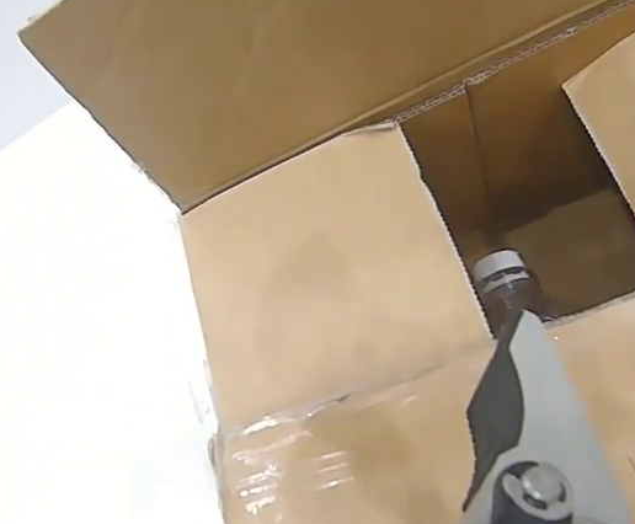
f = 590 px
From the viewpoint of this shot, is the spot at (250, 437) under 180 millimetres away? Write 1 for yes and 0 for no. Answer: 0
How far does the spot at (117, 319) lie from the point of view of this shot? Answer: 494 millimetres
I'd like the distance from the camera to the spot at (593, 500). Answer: 91 millimetres
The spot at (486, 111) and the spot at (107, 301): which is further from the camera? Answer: the spot at (107, 301)
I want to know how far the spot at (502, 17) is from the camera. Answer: 265 millimetres
